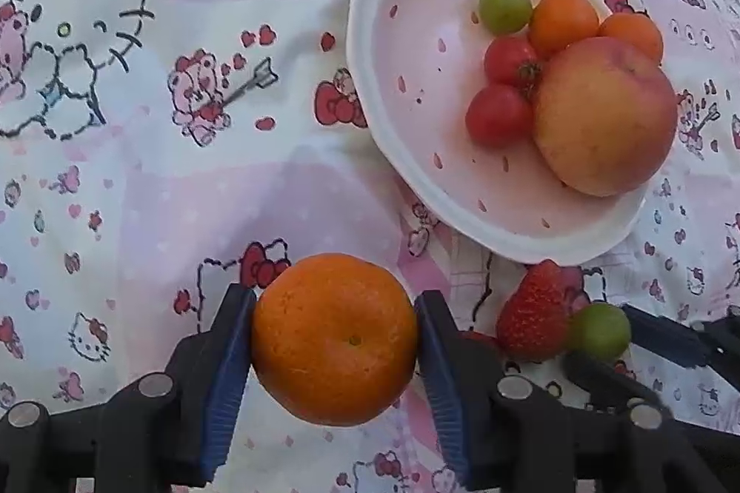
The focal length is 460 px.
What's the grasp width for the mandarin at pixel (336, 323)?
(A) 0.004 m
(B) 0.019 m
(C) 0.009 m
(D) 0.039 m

D

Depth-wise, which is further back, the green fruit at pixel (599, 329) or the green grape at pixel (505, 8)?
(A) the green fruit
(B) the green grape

B

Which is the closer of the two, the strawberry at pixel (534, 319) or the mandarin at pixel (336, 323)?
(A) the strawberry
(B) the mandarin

B

